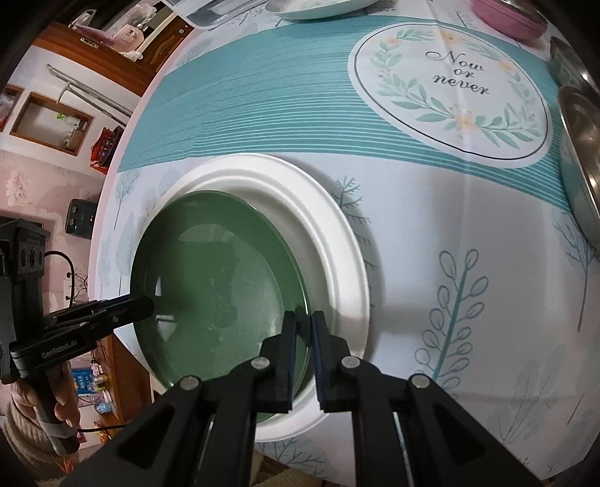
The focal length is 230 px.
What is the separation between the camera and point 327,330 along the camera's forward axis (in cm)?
10.0

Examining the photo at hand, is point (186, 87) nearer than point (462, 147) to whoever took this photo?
No

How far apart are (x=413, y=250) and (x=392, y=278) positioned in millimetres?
21

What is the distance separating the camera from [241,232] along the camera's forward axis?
14.6cm

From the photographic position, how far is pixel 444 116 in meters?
0.119

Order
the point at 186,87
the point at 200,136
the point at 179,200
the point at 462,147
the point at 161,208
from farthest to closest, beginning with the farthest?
the point at 186,87 > the point at 200,136 > the point at 161,208 > the point at 179,200 > the point at 462,147

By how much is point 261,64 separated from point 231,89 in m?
0.046

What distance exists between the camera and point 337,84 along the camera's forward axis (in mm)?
153

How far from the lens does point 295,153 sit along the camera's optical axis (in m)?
0.160

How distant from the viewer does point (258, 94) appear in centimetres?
18.3

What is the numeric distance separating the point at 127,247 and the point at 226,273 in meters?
0.206

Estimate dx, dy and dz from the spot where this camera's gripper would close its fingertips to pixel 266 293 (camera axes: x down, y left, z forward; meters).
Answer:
(-0.015, 0.022, 0.011)

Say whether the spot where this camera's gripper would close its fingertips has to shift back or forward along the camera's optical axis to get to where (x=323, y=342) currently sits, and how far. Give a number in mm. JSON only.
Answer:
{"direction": "back", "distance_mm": 37}

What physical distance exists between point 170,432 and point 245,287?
0.355 ft

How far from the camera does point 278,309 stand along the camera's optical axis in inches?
5.39

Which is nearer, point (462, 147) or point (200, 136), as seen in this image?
point (462, 147)

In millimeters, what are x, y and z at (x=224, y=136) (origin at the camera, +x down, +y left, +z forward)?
(-119, 74, 192)

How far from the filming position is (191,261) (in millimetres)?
163

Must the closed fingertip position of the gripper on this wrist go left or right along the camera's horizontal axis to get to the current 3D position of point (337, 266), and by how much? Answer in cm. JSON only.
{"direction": "right", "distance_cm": 1.9}

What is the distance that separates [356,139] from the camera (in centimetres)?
14.4

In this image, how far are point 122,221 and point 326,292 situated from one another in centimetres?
31.7

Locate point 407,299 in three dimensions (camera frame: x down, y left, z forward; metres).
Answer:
(0.024, -0.063, 0.124)

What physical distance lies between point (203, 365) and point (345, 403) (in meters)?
0.133

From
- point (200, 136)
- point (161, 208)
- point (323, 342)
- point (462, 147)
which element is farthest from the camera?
point (200, 136)

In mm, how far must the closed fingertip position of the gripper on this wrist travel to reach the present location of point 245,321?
41

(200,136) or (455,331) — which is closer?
(455,331)

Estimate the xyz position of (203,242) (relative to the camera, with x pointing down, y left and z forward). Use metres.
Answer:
(-0.011, 0.072, 0.158)
